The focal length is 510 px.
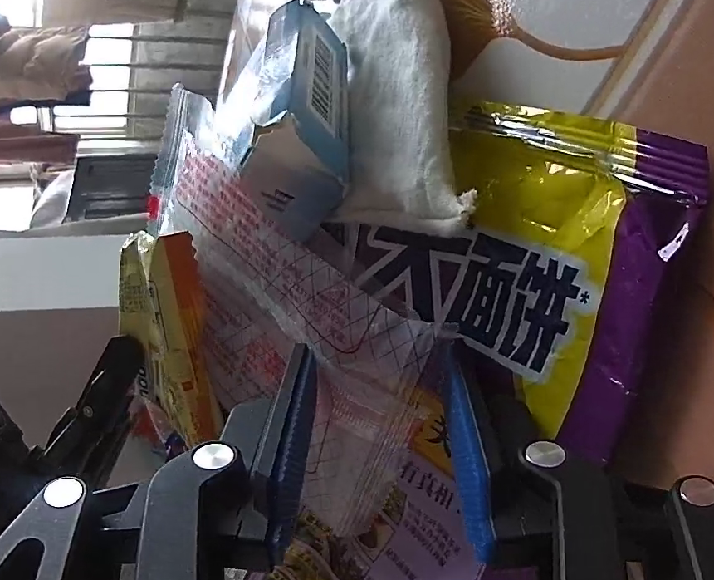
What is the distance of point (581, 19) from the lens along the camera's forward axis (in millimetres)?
112

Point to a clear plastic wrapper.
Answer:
(289, 321)

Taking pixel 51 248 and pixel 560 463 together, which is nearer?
pixel 560 463

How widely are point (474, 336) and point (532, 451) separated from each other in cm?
4.7

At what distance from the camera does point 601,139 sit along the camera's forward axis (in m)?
0.10

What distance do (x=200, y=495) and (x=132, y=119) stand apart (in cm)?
272.7

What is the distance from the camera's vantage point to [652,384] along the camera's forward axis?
0.348 feet

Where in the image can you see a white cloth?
[397, 63]

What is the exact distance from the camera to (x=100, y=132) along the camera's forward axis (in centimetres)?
234.8

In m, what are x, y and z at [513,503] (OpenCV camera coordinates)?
(0.026, 0.037, 0.080)

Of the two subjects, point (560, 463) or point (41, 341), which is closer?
point (560, 463)

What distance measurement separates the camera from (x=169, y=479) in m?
0.08

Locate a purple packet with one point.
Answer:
(588, 287)

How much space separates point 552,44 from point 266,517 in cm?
13.4

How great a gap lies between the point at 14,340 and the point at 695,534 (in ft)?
5.08

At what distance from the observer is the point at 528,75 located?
13.4 cm

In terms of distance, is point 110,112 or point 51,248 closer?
point 51,248

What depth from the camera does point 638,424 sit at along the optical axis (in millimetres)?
110

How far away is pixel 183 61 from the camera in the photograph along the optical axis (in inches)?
88.63

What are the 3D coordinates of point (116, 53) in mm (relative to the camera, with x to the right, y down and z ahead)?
(-1175, -1096, 2065)
